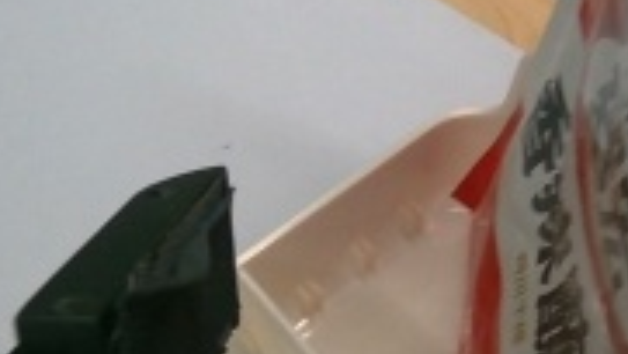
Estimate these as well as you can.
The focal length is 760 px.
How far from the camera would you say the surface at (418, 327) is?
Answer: 27.8 centimeters or so.
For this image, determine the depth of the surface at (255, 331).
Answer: Roughly 25.4 centimeters from the viewpoint.
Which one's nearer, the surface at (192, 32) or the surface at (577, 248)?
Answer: That would be the surface at (577, 248).
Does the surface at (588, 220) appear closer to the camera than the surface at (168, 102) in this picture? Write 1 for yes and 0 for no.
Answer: 1
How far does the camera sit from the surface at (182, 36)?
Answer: About 37.3 centimeters from the camera.
